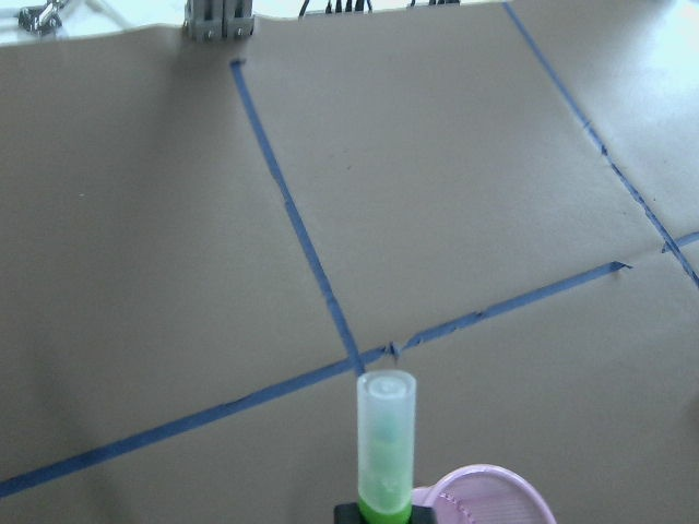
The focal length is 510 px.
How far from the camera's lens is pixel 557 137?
60.6 cm

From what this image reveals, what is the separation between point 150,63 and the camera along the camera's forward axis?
0.516m

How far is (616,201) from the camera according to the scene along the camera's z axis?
1.889 ft

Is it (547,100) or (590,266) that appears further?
(547,100)

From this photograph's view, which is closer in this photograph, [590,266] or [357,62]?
[590,266]

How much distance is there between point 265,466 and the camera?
0.366m

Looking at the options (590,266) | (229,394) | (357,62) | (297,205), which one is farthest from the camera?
(357,62)

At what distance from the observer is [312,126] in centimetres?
52.8

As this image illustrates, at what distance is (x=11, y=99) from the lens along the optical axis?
0.462 metres

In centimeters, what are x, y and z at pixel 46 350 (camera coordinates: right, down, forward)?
(-22.2, 6.3, 37.1)

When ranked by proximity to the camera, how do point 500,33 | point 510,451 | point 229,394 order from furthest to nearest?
point 500,33
point 510,451
point 229,394

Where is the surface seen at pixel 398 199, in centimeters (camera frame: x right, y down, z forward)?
(4.8, -6.6, 50.9)

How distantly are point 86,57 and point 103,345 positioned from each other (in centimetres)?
30.3

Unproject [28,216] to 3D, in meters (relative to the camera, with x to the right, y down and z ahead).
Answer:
(-0.263, -0.040, 0.415)

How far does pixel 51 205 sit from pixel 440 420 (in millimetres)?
367

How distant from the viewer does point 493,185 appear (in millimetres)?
546

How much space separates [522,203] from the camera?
0.543 meters

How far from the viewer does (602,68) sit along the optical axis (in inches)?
27.23

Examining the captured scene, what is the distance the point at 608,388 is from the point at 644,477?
0.077 metres

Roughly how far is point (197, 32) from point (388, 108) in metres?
0.216

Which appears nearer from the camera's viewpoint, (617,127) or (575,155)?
(575,155)

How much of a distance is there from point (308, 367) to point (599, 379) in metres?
0.266

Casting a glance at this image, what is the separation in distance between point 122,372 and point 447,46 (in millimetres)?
528
